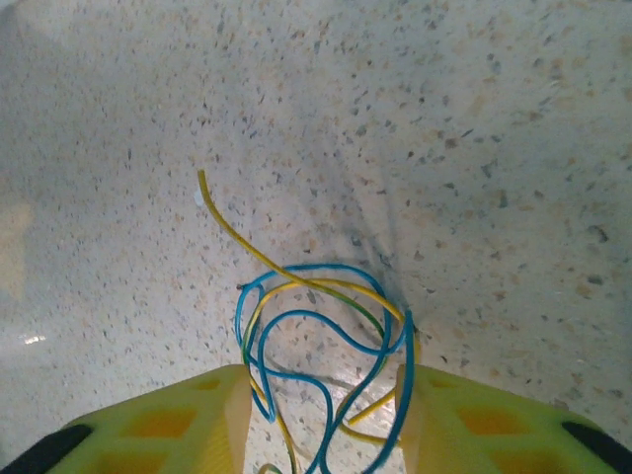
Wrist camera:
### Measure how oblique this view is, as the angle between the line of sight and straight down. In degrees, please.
36 degrees

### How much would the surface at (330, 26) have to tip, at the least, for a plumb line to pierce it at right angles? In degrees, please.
0 degrees

